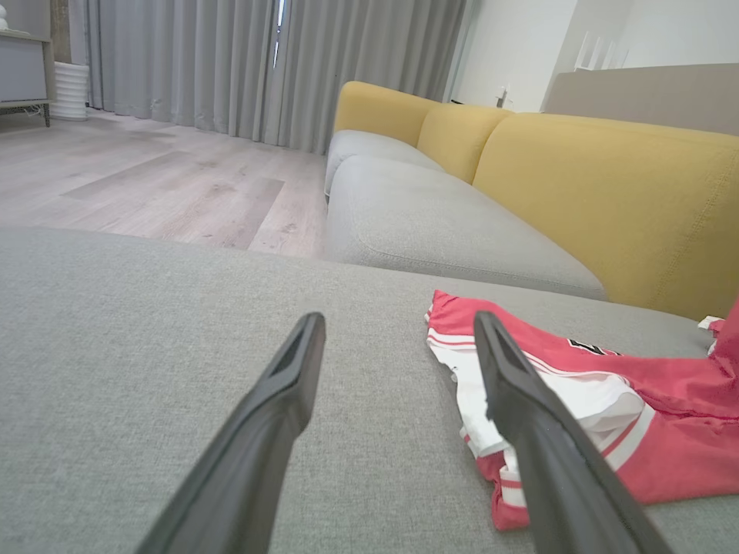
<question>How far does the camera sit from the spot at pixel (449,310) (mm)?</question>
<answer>Around 322 millimetres.</answer>
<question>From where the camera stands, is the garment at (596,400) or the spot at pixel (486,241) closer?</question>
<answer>The garment at (596,400).</answer>
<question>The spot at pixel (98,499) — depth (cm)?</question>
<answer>Around 16.5 centimetres.</answer>
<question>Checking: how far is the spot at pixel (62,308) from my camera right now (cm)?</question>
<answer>Around 27.6 centimetres.</answer>
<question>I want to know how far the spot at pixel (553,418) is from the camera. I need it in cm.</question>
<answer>Around 6.6 centimetres.</answer>
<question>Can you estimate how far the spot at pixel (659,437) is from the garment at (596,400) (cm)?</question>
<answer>Around 5.5 centimetres.</answer>
